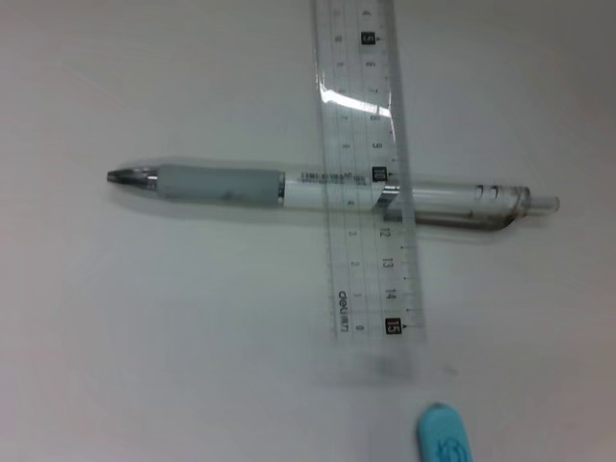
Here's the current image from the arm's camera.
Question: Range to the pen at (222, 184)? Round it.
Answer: The distance between the lens and the pen at (222, 184) is 19cm.

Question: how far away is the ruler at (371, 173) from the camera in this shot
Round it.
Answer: The distance between the lens and the ruler at (371, 173) is 19cm.

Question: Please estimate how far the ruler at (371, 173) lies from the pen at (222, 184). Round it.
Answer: The straight-line distance between the ruler at (371, 173) and the pen at (222, 184) is 5cm.

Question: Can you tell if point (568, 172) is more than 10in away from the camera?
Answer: No.

